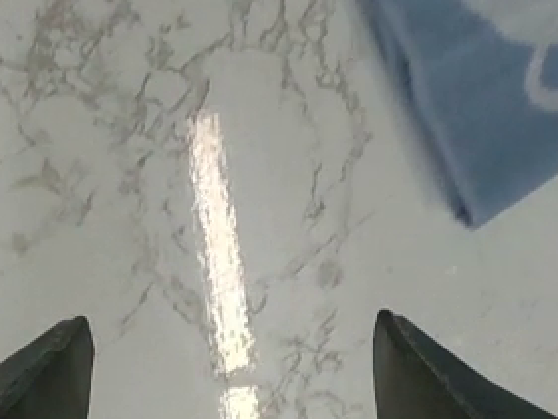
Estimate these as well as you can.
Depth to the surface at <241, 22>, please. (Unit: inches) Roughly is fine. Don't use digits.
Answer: twelve inches
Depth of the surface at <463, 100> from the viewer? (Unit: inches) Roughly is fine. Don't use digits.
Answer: fourteen inches
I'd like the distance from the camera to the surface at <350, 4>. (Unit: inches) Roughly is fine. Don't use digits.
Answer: thirteen inches
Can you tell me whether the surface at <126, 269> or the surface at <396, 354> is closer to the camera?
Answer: the surface at <396, 354>
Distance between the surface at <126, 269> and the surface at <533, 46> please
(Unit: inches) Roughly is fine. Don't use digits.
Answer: eight inches
